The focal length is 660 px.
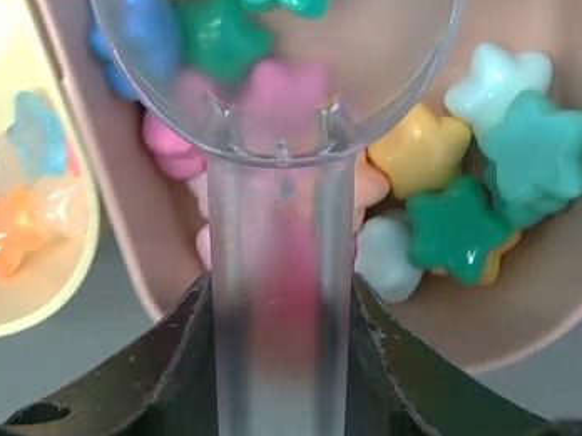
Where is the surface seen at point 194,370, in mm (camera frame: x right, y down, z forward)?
(-14, 21, 93)

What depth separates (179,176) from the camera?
0.153 meters

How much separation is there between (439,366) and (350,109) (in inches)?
1.79

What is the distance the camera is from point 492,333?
0.156 meters

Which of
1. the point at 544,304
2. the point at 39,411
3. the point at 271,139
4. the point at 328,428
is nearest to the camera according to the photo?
the point at 39,411

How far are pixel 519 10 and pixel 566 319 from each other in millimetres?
70

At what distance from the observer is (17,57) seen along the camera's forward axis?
0.495 feet

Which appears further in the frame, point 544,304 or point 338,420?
point 544,304

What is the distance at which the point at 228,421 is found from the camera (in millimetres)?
127

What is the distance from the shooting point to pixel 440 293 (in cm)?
16.2

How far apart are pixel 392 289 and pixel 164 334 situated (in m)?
0.071

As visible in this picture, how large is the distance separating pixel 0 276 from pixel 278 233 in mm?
84

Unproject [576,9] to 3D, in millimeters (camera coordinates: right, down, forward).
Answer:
(58, -43, 131)

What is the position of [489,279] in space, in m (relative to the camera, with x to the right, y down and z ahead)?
(0.047, 0.015, 0.154)

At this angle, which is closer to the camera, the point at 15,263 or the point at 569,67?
the point at 569,67

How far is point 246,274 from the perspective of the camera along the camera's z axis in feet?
0.384

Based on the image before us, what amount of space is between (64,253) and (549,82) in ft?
0.398

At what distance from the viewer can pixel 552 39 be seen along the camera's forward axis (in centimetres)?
14.0

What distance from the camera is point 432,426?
0.233ft

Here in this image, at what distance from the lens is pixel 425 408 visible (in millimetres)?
79

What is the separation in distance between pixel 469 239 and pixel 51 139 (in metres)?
0.101

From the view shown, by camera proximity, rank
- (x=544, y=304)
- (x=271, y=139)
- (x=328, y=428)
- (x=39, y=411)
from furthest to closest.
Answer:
1. (x=544, y=304)
2. (x=328, y=428)
3. (x=271, y=139)
4. (x=39, y=411)

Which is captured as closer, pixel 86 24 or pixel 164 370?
pixel 164 370
